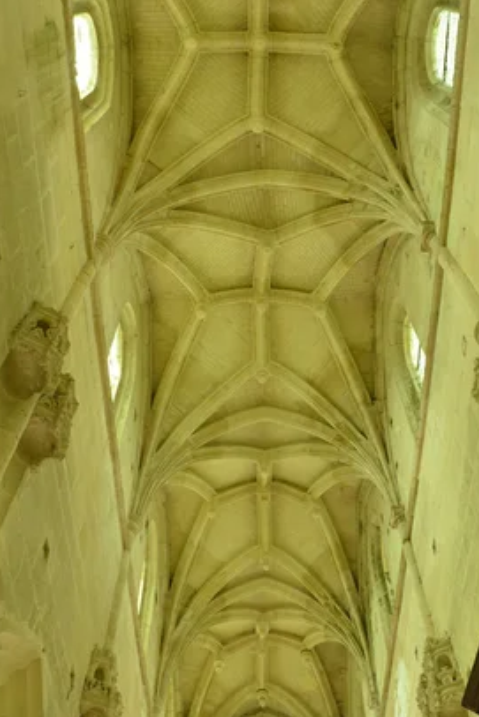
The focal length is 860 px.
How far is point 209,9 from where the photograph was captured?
1367 cm

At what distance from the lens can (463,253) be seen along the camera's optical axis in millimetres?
10416

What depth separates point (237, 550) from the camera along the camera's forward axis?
1919 centimetres

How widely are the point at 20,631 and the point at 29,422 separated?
73.4 inches

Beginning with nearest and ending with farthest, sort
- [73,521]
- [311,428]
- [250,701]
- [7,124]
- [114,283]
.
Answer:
[7,124] < [73,521] < [114,283] < [311,428] < [250,701]

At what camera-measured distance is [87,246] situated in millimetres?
11115

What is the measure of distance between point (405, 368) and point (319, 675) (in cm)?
947

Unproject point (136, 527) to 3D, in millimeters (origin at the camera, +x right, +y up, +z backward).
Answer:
(-1588, -2617, -13433)

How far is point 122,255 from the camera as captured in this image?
14.3 meters

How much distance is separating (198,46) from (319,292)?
4869mm

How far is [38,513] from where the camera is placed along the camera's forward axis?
859cm

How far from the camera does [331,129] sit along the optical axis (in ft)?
47.1

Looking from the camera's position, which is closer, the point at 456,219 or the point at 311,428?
the point at 456,219

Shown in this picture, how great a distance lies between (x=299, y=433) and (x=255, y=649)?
6517 mm

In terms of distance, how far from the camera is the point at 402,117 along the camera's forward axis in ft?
44.6

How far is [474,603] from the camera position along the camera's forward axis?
378 inches

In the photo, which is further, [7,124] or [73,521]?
[73,521]

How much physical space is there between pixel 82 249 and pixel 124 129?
3614 millimetres

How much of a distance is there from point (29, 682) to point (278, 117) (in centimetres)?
982

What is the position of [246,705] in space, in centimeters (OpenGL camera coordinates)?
(18, -848, -2116)

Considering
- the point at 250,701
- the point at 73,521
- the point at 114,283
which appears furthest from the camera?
the point at 250,701

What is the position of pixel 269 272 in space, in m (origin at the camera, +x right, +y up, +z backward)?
(0.57, 1.62, -16.13)

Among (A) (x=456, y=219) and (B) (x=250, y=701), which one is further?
(B) (x=250, y=701)
